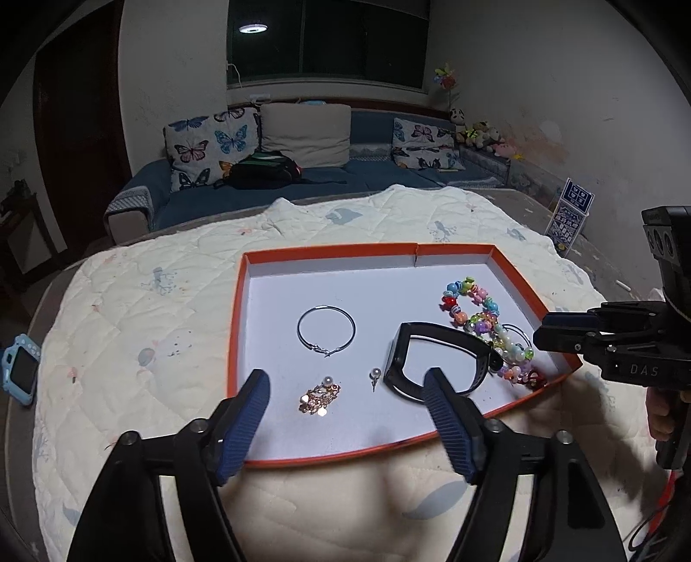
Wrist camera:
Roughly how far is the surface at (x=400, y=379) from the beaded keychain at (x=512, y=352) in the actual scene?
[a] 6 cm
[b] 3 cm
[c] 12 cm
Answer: [c]
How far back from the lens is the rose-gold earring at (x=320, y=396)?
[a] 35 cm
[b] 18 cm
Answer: [b]
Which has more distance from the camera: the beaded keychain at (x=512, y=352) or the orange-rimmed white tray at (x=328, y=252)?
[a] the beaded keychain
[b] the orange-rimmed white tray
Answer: [b]
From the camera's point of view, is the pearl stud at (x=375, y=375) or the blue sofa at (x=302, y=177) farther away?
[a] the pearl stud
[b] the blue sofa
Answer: [b]
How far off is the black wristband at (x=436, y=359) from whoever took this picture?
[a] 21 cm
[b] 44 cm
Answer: [a]
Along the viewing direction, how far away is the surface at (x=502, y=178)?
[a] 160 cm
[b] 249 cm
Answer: [a]
